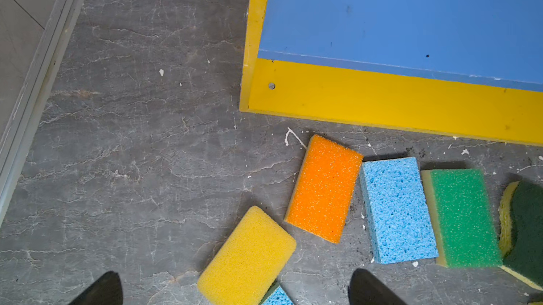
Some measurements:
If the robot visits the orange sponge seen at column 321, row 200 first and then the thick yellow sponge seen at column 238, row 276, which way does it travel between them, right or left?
left
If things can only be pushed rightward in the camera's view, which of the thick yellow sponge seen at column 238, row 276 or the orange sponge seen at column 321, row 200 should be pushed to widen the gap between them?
the orange sponge
